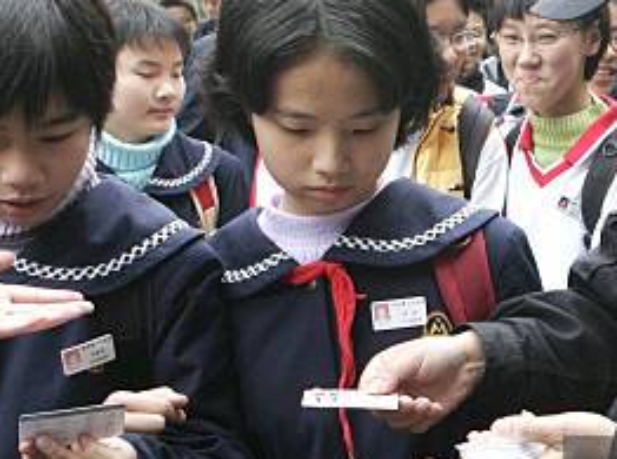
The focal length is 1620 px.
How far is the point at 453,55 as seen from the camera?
16.1 ft

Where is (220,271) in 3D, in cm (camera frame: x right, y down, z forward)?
(-12, 6, 225)

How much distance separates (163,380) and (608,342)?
2.03 feet

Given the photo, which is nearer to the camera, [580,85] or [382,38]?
[382,38]

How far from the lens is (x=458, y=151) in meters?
4.37

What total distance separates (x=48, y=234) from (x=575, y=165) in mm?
2238

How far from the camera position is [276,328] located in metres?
2.24

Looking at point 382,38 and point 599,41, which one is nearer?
point 382,38

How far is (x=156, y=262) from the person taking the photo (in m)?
2.18

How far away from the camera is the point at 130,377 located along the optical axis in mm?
2165

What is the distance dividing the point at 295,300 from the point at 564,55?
2.26m

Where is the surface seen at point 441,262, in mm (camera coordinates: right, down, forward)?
(186, 46, 2261)

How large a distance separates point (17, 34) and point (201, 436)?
1.87 ft

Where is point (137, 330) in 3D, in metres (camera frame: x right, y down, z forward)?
(-0.23, 0.14, 2.17)

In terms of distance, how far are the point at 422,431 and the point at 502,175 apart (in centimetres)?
222

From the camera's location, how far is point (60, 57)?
2088 mm

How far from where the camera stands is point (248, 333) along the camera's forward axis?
2.25 metres

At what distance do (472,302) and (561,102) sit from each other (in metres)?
2.18

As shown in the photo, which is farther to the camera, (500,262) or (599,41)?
(599,41)

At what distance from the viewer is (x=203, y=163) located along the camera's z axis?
14.5ft

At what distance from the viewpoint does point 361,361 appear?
221 cm
